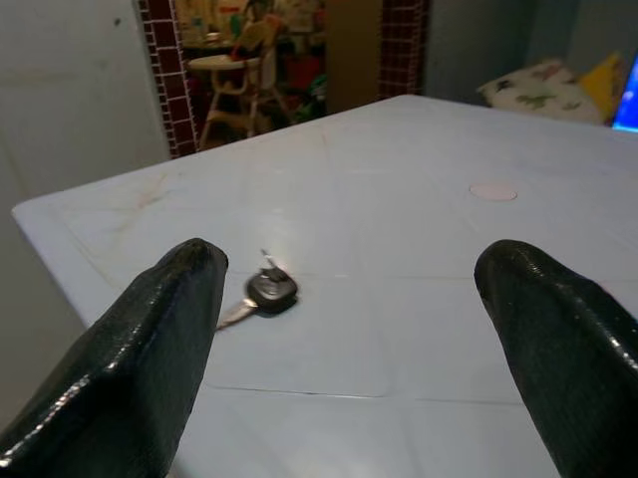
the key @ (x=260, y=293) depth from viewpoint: 29.8 cm.
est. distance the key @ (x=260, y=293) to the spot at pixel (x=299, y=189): 21.7 cm.
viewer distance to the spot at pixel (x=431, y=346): 25.8 cm.
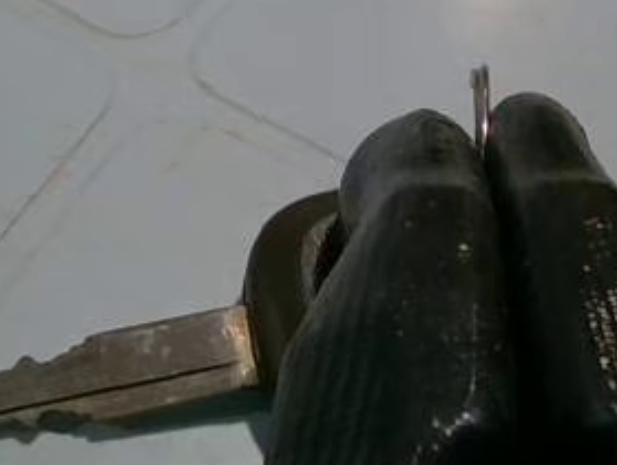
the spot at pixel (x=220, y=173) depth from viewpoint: 13.1 cm.
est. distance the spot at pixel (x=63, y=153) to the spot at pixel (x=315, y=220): 4.0 cm.
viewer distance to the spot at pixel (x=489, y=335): 6.2 cm.
